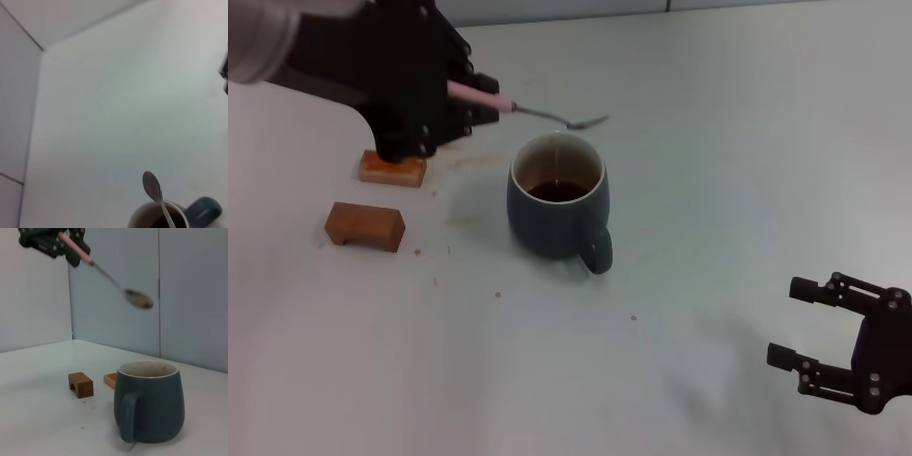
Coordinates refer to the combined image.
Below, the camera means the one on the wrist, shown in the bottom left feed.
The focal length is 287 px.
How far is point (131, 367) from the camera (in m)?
0.41
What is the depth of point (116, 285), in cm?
81.9
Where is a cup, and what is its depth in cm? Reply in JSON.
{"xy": [149, 400], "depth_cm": 34.7}
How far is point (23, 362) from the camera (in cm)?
79.5
